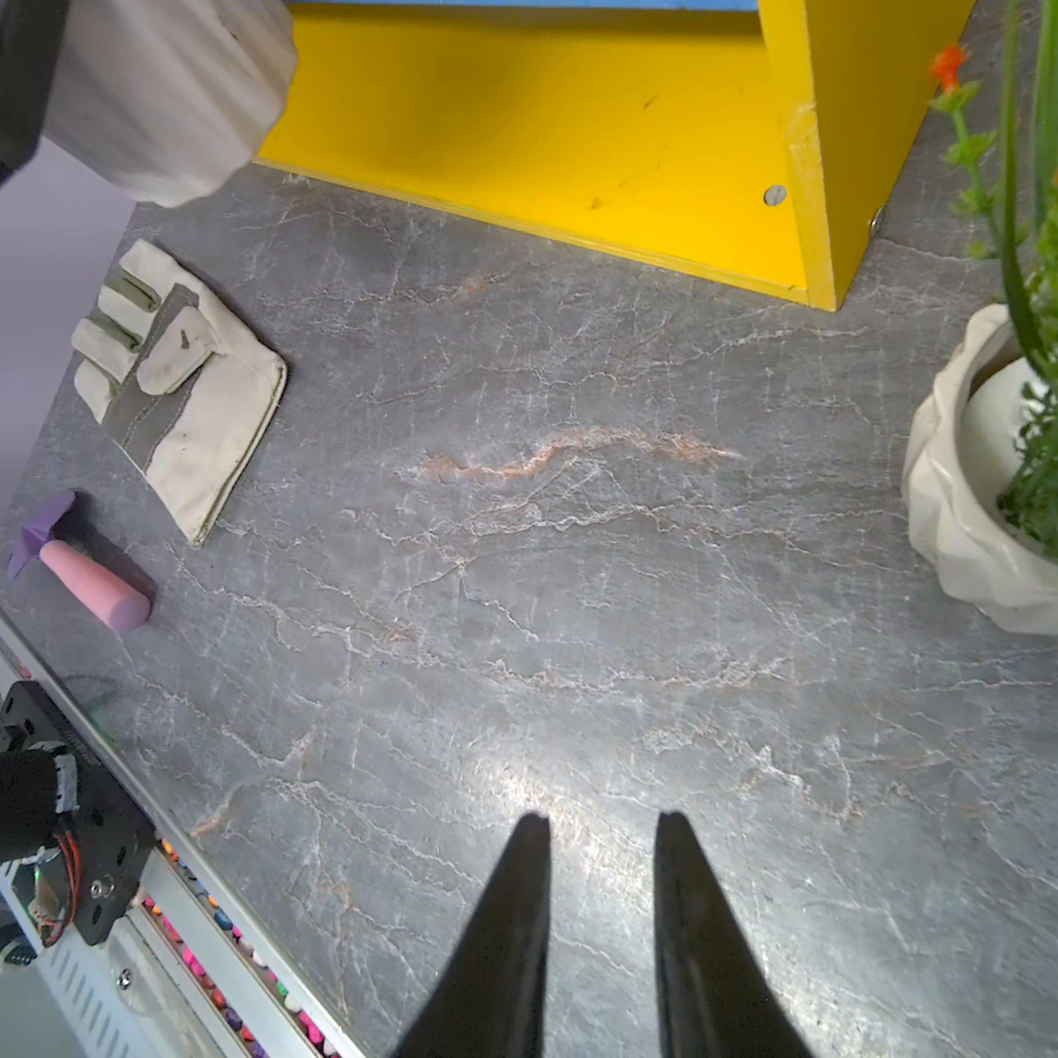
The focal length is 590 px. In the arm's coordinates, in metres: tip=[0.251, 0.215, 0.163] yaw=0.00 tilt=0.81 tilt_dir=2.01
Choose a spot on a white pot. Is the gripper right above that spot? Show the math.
White pot: pixel (964, 460)
Spot straight below the gripper: (758, 751)
Gap right in the picture ≈ 0.070 m
Gap up in the picture ≈ 0.079 m
Picture right, in the arm's axes = (cos(yaw), sin(yaw)) = (cos(0.00), sin(0.00)) = (1.000, 0.000)
Picture up, in the arm's axes = (-sin(yaw), cos(yaw)) = (0.000, 1.000)
Move = gap right * picture right + gap up * picture up = 0.070 * (1.000, 0.000) + 0.079 * (0.000, 1.000) = (0.070, 0.079) m
Goal = tip + move = (0.251, 0.215) + (0.070, 0.079) = (0.321, 0.294) m
Distance to move = sqrt(0.070^2 + 0.079^2) = 0.106 m
Lined up (within 0.02 m)? 0.106 >= 0.02, so no
